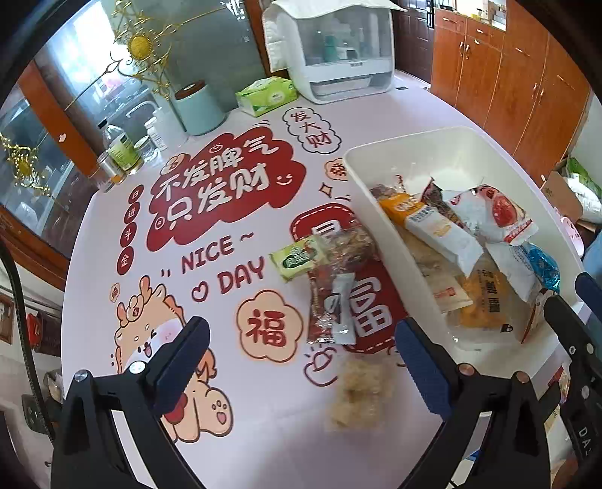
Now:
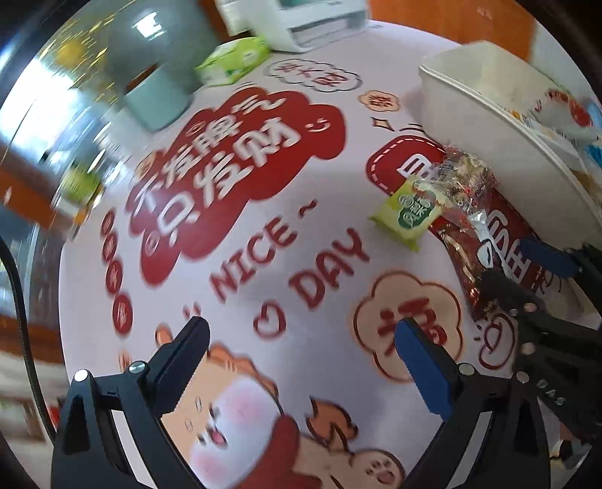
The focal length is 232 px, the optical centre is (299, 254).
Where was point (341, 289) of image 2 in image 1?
[240, 289]
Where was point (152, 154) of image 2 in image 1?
[181, 155]
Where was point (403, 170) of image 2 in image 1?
[315, 229]
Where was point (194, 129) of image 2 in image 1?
[215, 148]
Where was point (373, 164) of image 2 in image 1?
[299, 219]
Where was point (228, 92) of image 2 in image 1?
[249, 125]
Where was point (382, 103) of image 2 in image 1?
[339, 171]
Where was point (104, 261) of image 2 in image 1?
[125, 220]
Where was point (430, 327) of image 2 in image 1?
[278, 331]
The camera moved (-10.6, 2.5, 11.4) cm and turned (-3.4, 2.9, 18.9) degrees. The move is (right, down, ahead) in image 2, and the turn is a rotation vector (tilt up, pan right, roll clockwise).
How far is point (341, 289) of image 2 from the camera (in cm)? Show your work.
In image 1: (240, 289)
Lens distortion: small
With the camera's turn undone = (240, 289) rotated by (3.4, -2.9, -18.9) degrees = (241, 295)
Parallax in x = 241 - 341 = -100 px
Pixels from centre = 241 - 299 = -58 px
Depth = (focal length * move right - pixels from centre * move ahead) / parallax = (232 * (-10.6) - (-58) * 11.4) / (-100) = (-2459.2 - (-661.2)) / (-100) = -1798 / (-100) = 18.0 cm
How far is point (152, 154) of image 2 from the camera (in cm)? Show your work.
In image 1: (181, 155)
Lens distortion: too large to triangulate
Depth by eye ~ 33.8 cm
